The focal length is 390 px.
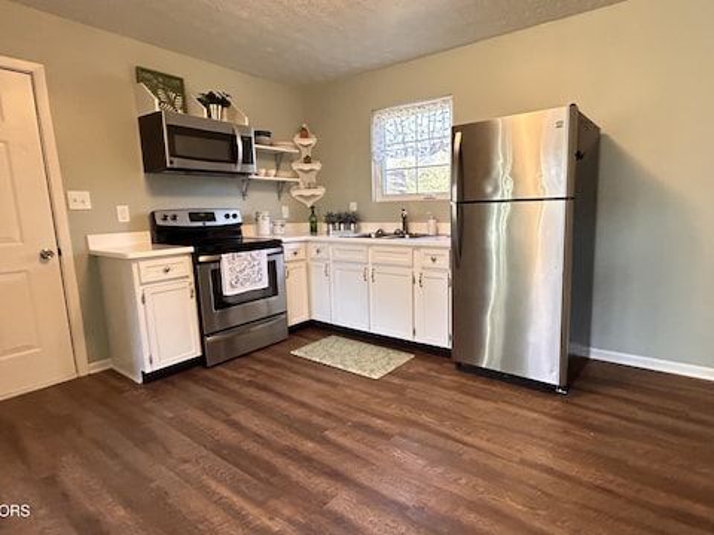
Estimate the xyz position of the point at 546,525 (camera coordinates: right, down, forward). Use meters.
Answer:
(0.69, 0.94, 1.36)

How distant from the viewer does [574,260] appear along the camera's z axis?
224 centimetres

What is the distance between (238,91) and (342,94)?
39.7 inches

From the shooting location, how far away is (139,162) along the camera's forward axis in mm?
3242

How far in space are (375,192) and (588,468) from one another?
9.70 feet

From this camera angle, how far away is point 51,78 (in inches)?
110

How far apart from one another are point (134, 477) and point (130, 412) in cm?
70

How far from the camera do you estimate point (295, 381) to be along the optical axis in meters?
2.73

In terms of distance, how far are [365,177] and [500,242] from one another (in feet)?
6.42

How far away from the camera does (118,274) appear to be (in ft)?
9.39

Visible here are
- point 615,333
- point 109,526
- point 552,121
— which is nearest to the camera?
point 109,526

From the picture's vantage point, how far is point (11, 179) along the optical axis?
269 centimetres

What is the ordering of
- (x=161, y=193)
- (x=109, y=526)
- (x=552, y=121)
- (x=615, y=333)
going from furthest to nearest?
(x=161, y=193) → (x=615, y=333) → (x=552, y=121) → (x=109, y=526)

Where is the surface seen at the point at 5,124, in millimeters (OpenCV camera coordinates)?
(-2161, -891, 2650)

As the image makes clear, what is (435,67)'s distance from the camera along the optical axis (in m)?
3.36

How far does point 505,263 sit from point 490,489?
4.31 ft

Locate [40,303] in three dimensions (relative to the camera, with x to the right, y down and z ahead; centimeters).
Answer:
(-210, 25, 285)

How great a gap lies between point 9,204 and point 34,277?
48 centimetres

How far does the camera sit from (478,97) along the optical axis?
124 inches

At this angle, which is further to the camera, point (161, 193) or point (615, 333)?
point (161, 193)

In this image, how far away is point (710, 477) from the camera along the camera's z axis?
1.51 m

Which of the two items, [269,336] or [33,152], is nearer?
[33,152]

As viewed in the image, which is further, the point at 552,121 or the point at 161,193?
the point at 161,193
